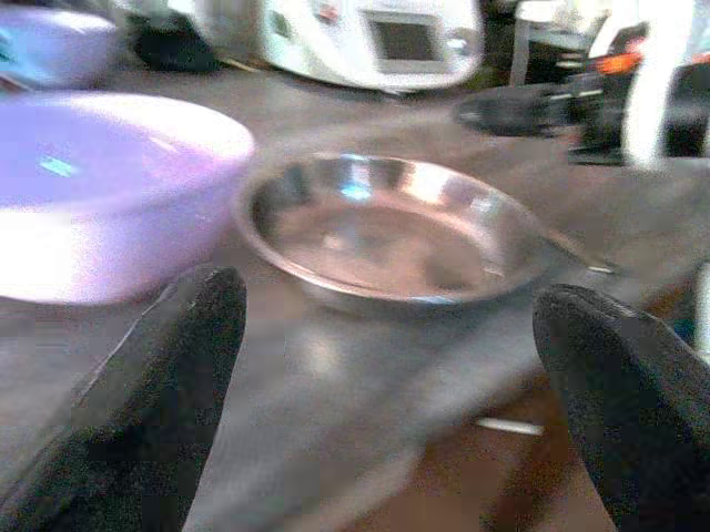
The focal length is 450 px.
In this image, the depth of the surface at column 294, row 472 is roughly 0.146 m.
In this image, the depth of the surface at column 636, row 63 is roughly 0.235 m.
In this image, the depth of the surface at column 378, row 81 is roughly 0.543 m.
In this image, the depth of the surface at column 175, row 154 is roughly 0.242 m.
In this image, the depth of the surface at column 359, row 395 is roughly 0.172 m.
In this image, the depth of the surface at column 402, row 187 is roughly 0.294 m.
